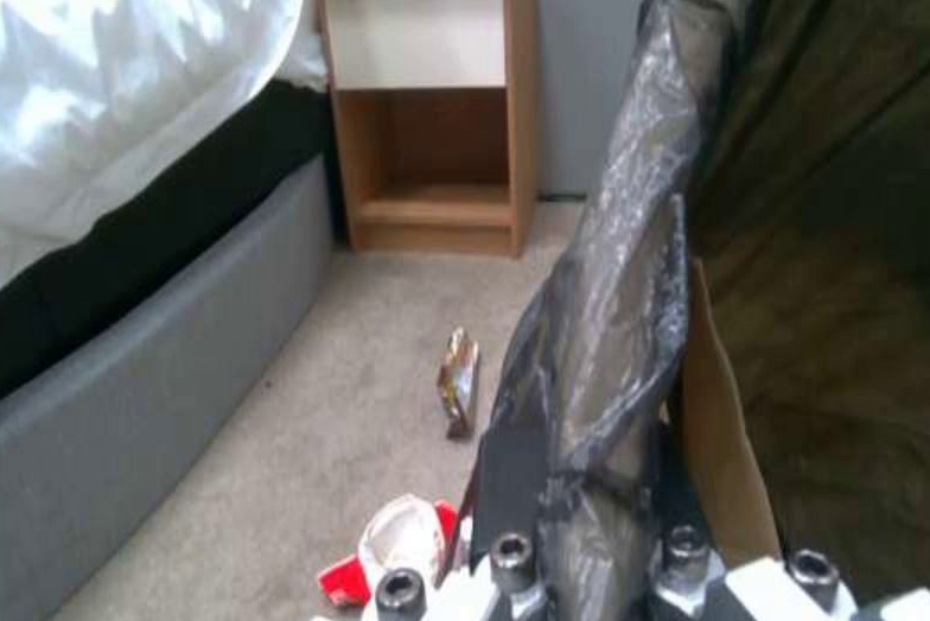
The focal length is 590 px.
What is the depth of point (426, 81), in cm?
117.6
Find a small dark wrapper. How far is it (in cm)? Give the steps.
Position in the image: (459, 361)
Edge pixels: (453, 437), (461, 327)
Size in the image = sqrt((461 - 453)^2 + (437 - 327)^2) = 110 px
True size: about 18.6 cm
Depth = focal length * true size / size in the image = 590 * 18.6 / 110 = 99.8 cm
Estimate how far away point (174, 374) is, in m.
0.763
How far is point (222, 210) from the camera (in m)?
0.875
